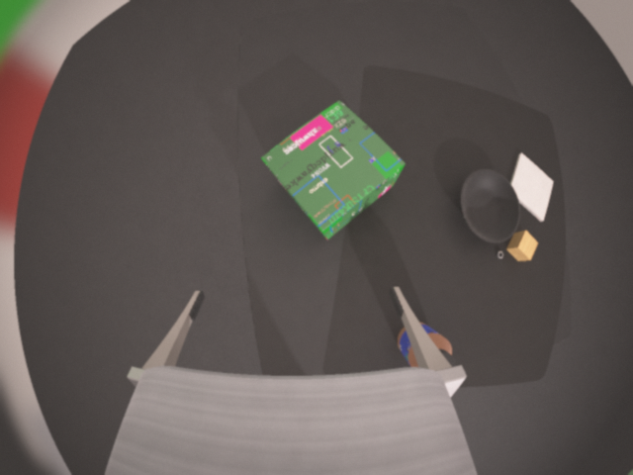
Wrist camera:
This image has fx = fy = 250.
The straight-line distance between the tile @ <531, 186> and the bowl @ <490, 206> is 10 centimetres.
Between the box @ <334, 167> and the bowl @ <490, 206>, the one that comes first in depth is the box.
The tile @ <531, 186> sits 30 centimetres from the camera.
